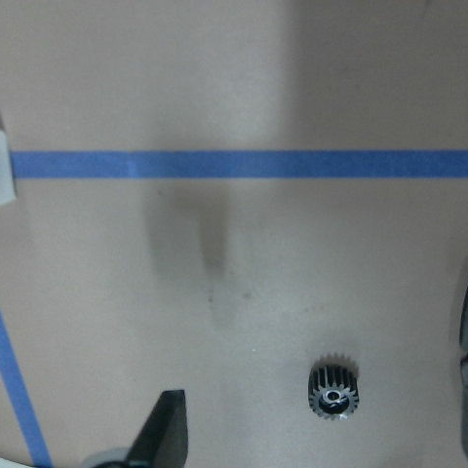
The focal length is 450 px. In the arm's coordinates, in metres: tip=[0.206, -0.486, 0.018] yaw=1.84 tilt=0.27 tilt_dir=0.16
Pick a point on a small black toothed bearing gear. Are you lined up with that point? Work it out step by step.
Small black toothed bearing gear: pixel (332, 385)
Where the gripper would land: (317, 339)
Error right in the image ≈ 0.006 m
Error up in the image ≈ -0.017 m
Image right, in the arm's axes = (cos(yaw), sin(yaw)) = (cos(1.84), sin(1.84)) = (-0.266, 0.964)
Image up, in the arm's axes = (-sin(yaw), cos(yaw)) = (-0.964, -0.266)
Move = error right × image right + error up × image up = 0.006 × (-0.266, 0.964) + (-0.017) × (-0.964, -0.266) = (0.015, 0.010) m
Target = tip + move = (0.206, -0.486) + (0.015, 0.010) = (0.221, -0.476) m
Distance to move = √(0.015² + 0.010²) = 0.018 m
Lined up (within 0.02 m)? 0.018 < 0.02, so yes
